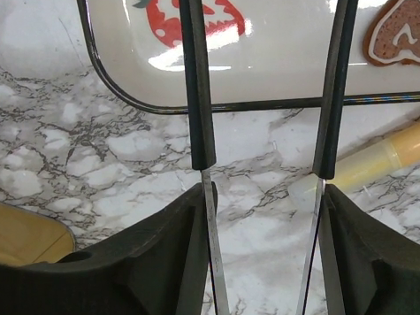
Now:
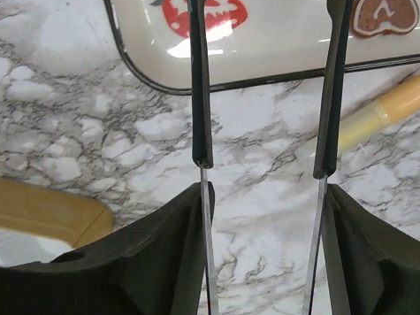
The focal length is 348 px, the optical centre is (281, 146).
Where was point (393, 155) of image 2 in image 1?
[400, 200]
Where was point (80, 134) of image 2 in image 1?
[43, 146]
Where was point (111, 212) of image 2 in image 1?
[73, 236]
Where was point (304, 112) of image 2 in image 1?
[302, 144]
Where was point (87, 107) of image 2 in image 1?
[52, 116]
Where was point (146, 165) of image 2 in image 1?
[116, 187]
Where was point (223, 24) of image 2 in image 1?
[216, 35]
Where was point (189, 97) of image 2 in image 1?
[171, 116]
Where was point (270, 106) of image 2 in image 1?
[263, 134]
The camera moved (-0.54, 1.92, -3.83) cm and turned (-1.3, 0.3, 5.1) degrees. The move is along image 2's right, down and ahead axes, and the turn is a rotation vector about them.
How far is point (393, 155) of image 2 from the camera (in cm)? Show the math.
In image 1: (400, 200)
Lens distortion: small
With the camera's turn undone = (400, 200) rotated by (1.3, -0.3, -5.1) degrees = (402, 181)
Parallax in y = 181 - 155 = 26 px
Pixels from centre = 181 - 146 = 35 px
Depth = (focal length * move down - pixels from centre * move ahead) / parallax = (348 * 1.92 - 35 * (-3.83)) / 26 = (668.16 - (-134.05)) / 26 = 802.21 / 26 = 30.9 cm
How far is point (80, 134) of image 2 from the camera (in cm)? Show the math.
In image 1: (43, 146)
Lens distortion: small
With the camera's turn undone = (43, 146) rotated by (1.3, -0.3, -5.1) degrees = (41, 159)
Parallax in x = 41 - 80 = -39 px
Pixels from centre = 41 - 281 = -240 px
Depth = (focal length * move right - pixels from centre * move ahead) / parallax = (348 * (-0.54) - (-240) * (-3.83)) / (-39) = (-187.92 - 919.2) / (-39) = -1107.12 / (-39) = 28.4 cm
